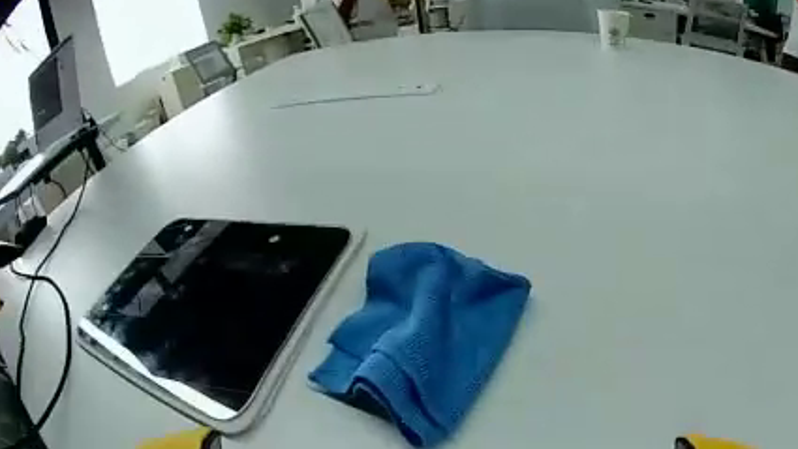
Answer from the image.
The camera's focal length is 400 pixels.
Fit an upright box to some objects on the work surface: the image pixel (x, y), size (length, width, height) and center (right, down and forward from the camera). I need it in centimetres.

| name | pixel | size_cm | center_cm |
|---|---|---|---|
| blue cloth | [434, 322] | [9.5, 7.8, 2.9] | [0.9, 5.1, 18.4] |

